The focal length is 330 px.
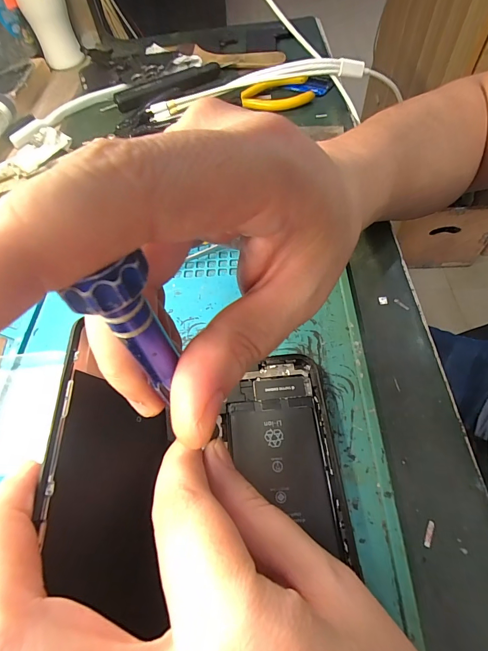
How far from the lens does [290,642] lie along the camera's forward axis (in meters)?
0.071

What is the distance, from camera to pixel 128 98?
351 mm

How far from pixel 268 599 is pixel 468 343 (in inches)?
18.37

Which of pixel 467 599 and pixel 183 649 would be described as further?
pixel 467 599

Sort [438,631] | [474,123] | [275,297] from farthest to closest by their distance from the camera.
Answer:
[474,123]
[438,631]
[275,297]

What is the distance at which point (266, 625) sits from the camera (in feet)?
0.237

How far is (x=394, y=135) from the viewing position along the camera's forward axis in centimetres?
18.5

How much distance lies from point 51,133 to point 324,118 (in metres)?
0.262

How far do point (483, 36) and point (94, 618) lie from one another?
82.9cm

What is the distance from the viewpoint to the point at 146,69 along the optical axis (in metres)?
0.383

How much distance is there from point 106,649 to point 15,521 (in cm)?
3.8

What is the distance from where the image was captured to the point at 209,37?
42.4 centimetres

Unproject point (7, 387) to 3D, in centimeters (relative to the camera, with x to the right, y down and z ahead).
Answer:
(-13.7, 3.6, 19.2)

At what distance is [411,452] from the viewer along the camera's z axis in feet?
0.548

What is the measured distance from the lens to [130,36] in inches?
18.25

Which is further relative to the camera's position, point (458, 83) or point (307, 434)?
point (458, 83)

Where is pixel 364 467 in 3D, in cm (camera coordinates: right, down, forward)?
(5.8, 6.7, 16.3)

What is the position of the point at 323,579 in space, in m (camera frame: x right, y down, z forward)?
(0.023, 0.074, 0.100)

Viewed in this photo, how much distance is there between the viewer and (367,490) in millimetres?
158

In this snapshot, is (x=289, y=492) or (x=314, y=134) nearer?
(x=289, y=492)

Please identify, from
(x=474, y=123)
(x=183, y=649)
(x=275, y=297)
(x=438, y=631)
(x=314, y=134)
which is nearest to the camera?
(x=183, y=649)

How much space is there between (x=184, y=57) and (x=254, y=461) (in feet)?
1.441

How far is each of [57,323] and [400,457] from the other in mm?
212
